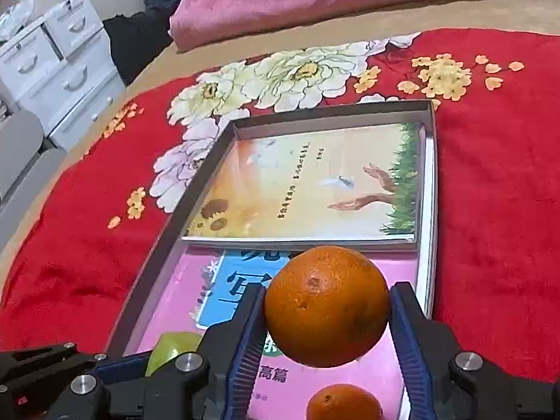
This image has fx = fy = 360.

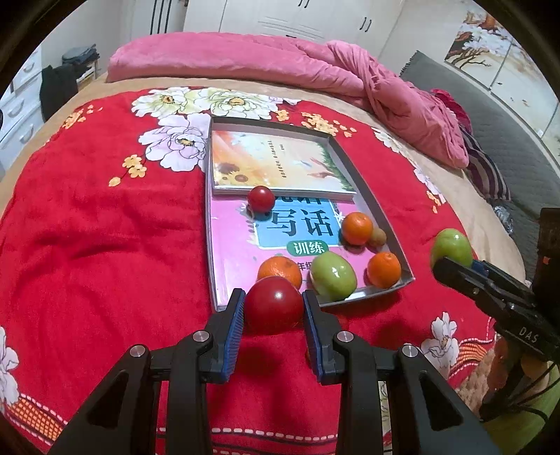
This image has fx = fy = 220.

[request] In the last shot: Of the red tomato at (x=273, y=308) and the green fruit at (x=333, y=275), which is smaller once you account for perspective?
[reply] red tomato
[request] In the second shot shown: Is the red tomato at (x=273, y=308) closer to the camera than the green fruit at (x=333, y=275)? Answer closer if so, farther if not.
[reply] closer
